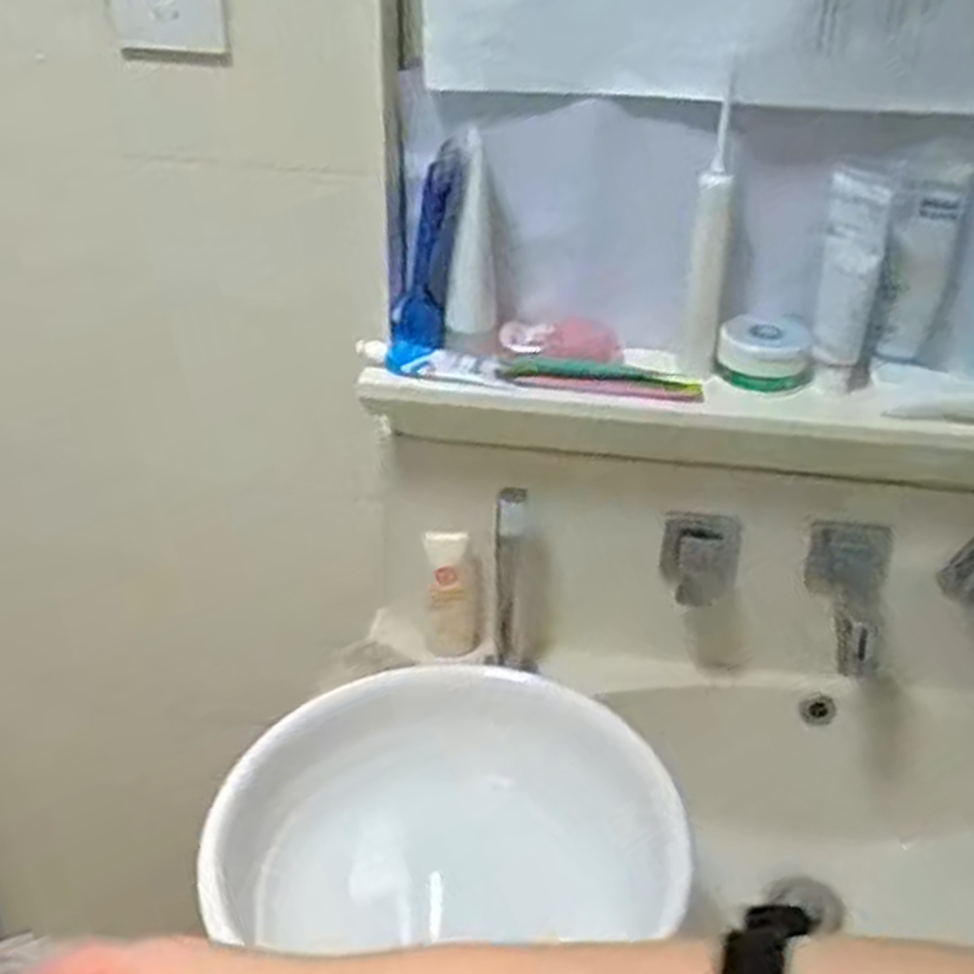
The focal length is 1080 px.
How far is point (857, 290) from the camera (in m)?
0.745
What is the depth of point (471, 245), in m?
0.773
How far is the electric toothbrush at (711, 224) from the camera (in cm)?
76.6
